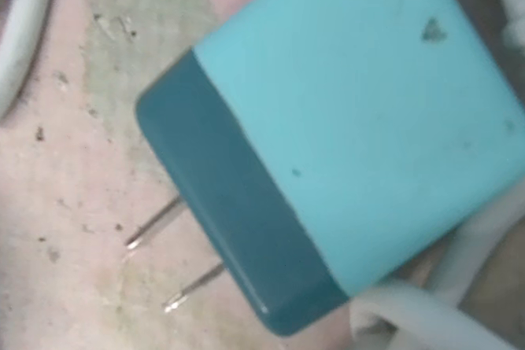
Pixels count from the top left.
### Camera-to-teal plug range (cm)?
about 7.1 cm

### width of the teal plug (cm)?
about 4.4 cm

